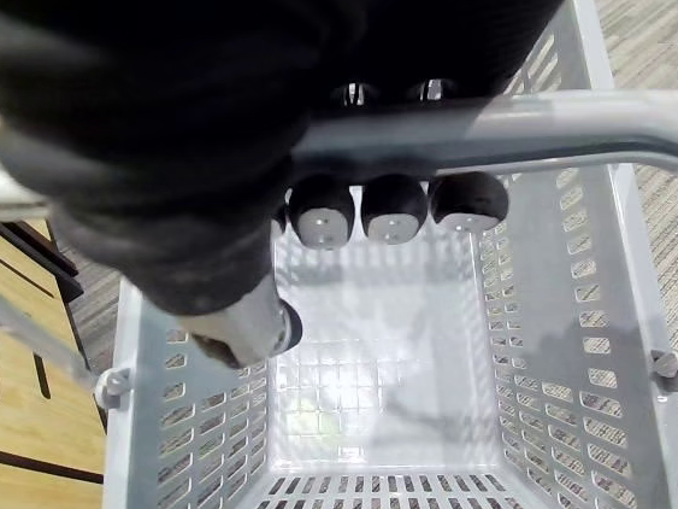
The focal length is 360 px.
Q1. Is the spot at pixel (49, 279) in front of the spot at pixel (625, 380), as seen from the camera?
A1. No.

Q2. Is the spot at pixel (582, 310) in front of the spot at pixel (347, 97), as seen from the camera?
A2. No.

Q3. Is the spot at pixel (192, 491) in front of the spot at pixel (417, 120), as seen from the camera?
A3. No.

